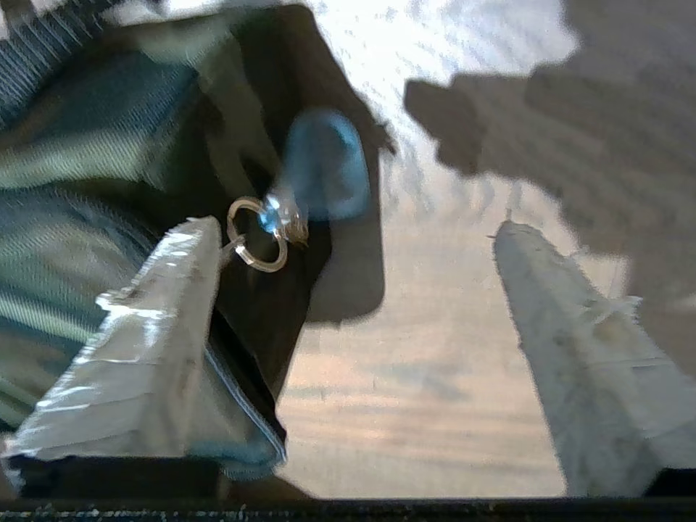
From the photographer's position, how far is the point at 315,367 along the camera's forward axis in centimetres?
41.3

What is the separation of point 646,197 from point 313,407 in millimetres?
314

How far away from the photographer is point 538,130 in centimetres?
26.9

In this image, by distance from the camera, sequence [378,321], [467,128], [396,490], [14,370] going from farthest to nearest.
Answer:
[396,490], [378,321], [467,128], [14,370]

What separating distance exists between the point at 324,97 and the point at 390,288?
146 mm

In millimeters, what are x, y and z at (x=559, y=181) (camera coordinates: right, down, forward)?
(123, -46, 281)

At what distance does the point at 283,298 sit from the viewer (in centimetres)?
24.0

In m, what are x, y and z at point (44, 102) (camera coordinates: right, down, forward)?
(-0.115, -0.060, 0.169)

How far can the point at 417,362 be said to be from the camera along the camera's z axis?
0.39m

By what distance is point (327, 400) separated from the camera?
430 millimetres

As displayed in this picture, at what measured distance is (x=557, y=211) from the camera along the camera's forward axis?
290 mm

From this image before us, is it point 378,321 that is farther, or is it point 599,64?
point 378,321

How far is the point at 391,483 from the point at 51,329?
0.39 meters

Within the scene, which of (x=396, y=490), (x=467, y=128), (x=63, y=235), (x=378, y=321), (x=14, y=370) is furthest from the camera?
(x=396, y=490)

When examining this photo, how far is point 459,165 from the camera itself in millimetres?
295

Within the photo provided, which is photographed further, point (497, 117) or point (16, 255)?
point (497, 117)

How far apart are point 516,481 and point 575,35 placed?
36.8 cm

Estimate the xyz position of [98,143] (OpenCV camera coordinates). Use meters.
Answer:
(-0.085, -0.040, 0.154)

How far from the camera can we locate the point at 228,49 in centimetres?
20.0

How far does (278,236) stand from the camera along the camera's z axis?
23.9 cm

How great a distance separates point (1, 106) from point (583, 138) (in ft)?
0.91

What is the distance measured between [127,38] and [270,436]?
0.588 ft

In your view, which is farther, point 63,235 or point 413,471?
point 413,471
